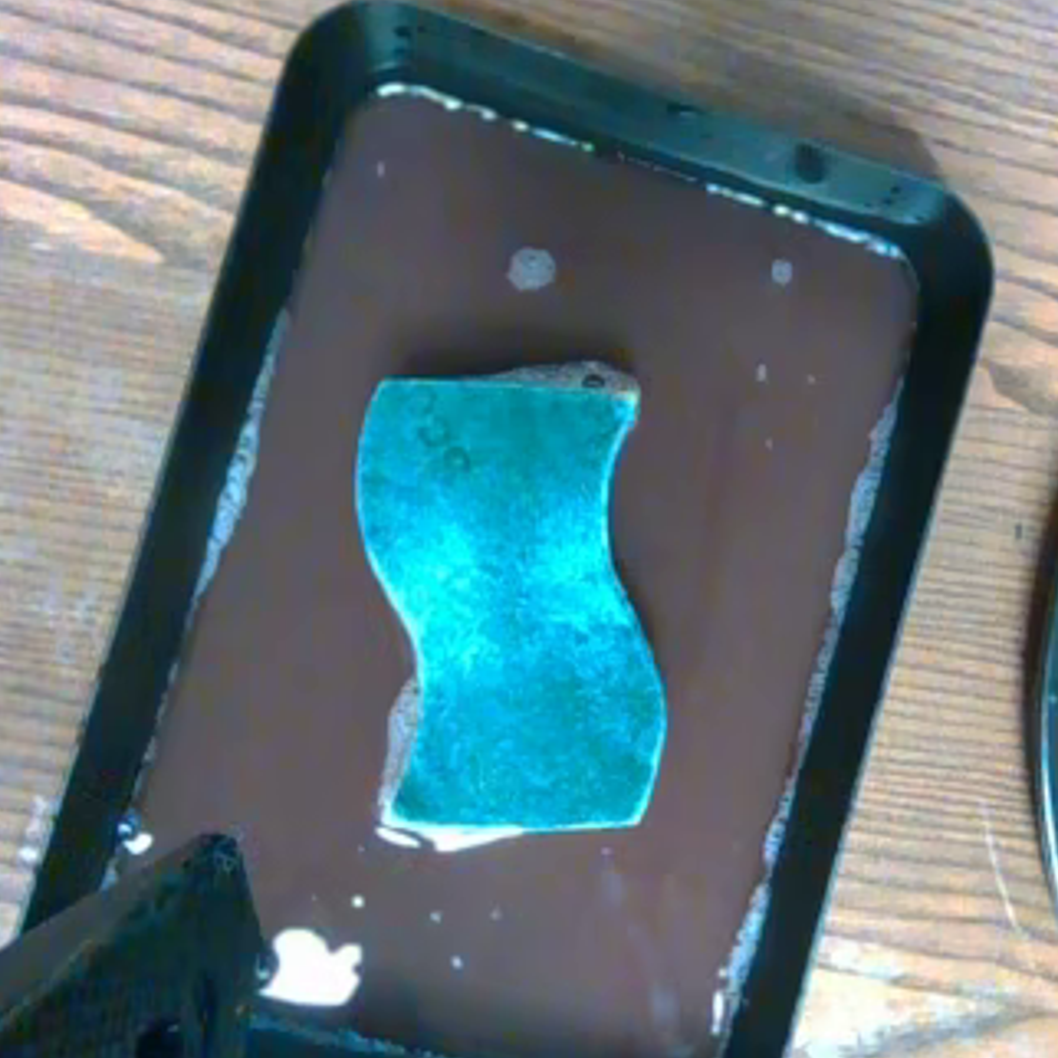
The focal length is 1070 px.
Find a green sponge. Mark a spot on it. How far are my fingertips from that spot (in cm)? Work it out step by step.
Where the fingertips would meet: at (678, 898), depth ≈ 9.5 cm
Green sponge: at (530, 750), depth ≈ 27.4 cm
Ahead = object depth − fingertip depth = 27.4 − 9.5 = 17.9 cm
Right of the fingertips ≈ -4.0 cm
Down from the fingertips ≈ 2.5 cm
Total distance = √(ahead² + right² + down²) = √(17.9² + (-4.0)² + 2.5²) = 18.5 cm
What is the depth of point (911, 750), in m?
0.321
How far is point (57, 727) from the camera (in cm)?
28.5
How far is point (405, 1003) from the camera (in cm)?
29.2
